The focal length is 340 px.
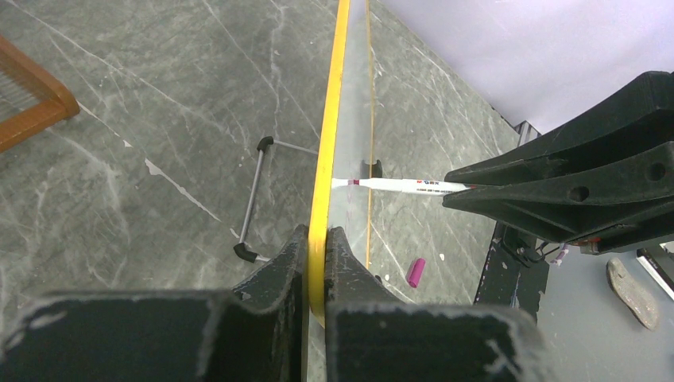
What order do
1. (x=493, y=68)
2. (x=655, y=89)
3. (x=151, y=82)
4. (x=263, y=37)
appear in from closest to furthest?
(x=655, y=89), (x=151, y=82), (x=263, y=37), (x=493, y=68)

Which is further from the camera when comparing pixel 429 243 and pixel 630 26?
pixel 630 26

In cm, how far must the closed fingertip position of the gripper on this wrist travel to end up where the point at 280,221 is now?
25.2

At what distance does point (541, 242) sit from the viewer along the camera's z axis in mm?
606

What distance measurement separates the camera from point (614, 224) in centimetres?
18.1

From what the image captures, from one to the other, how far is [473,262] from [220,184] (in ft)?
1.251

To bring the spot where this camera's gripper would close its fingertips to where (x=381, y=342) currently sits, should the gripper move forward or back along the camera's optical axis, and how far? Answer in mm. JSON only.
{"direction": "back", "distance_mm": 118}

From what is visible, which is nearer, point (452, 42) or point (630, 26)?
point (630, 26)

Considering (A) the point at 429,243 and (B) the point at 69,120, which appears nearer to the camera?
(B) the point at 69,120

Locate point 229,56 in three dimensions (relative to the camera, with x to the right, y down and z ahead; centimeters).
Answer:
(-14.5, -18.5, 46.3)

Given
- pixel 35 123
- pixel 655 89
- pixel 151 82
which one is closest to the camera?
pixel 655 89

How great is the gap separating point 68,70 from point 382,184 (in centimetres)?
35.5

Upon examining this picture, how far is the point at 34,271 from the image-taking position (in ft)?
0.902

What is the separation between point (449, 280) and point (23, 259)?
466 mm

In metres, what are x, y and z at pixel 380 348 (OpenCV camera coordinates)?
(0.004, 0.014, 0.031)

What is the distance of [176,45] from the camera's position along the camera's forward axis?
43.1 cm

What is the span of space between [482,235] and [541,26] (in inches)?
17.43

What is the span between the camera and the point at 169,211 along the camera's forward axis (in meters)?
0.343

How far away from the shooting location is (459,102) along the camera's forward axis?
2.286ft

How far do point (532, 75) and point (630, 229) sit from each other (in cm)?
66.1

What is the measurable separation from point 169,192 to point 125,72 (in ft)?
0.505

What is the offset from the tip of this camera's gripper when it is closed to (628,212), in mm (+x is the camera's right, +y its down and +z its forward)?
(150, -8, 18)

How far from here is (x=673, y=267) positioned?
0.779m

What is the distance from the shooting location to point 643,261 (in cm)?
76.7

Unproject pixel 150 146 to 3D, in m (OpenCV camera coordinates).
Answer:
(-0.196, -0.049, 0.361)

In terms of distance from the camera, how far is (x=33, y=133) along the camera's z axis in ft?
1.006

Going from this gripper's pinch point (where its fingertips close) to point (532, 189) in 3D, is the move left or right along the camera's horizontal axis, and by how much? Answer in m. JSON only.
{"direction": "right", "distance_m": 0.117}
